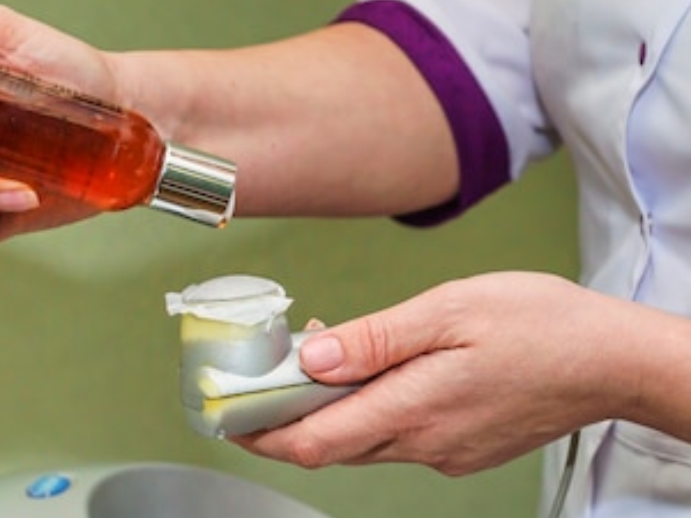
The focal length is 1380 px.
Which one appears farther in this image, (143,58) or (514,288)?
(143,58)

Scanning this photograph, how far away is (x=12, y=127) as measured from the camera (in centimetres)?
76

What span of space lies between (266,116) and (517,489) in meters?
0.73

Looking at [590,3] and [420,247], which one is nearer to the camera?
[590,3]

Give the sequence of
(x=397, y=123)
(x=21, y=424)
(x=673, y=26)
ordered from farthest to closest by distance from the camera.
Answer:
1. (x=21, y=424)
2. (x=397, y=123)
3. (x=673, y=26)

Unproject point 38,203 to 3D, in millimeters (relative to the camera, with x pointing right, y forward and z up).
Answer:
(-178, 810, 32)

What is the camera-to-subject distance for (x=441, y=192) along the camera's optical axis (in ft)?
3.49

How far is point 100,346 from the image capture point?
1.23 meters

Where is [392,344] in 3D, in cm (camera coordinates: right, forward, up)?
(2, 71, -4)

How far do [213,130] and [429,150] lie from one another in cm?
18

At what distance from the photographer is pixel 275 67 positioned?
98 centimetres

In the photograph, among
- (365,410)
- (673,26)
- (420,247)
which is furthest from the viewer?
(420,247)

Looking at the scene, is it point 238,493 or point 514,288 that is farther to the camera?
point 238,493

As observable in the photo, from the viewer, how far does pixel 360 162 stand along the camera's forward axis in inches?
39.7

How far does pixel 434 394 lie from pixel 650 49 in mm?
278

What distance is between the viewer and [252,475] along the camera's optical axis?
1.34 m

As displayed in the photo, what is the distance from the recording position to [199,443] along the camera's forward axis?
1308 mm

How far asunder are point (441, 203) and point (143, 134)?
0.38 metres

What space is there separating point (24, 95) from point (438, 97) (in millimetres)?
362

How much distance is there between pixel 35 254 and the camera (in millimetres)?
1179

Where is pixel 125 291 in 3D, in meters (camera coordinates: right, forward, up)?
(-0.19, 1.23, -0.03)

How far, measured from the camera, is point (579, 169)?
39.3 inches

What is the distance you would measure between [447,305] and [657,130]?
0.71ft
